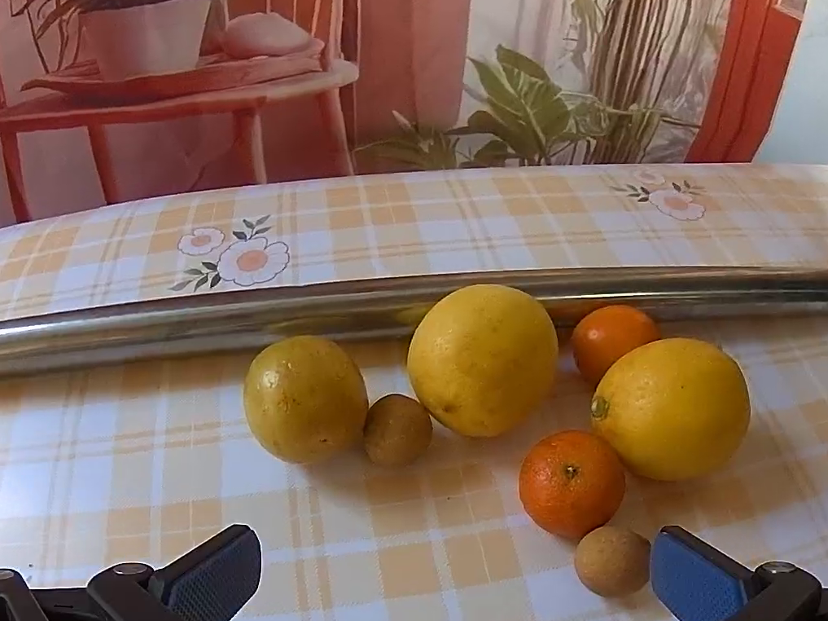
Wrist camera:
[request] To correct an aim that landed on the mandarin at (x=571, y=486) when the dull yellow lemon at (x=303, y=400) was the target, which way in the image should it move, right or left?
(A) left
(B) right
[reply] A
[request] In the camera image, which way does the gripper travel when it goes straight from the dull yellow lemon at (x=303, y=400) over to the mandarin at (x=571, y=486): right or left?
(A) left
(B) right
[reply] B
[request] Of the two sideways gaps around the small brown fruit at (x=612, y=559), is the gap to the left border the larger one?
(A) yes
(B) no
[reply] A
